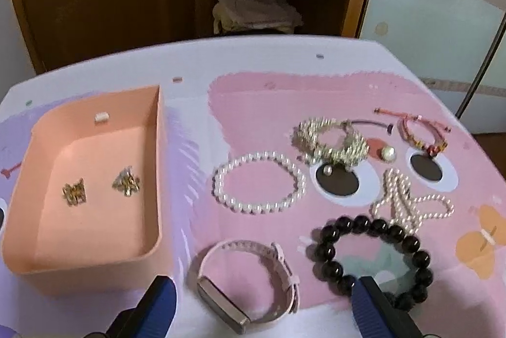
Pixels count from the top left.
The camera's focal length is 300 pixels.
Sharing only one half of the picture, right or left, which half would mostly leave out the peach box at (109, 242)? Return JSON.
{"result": "right"}
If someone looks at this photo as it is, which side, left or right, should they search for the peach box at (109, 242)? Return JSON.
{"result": "left"}
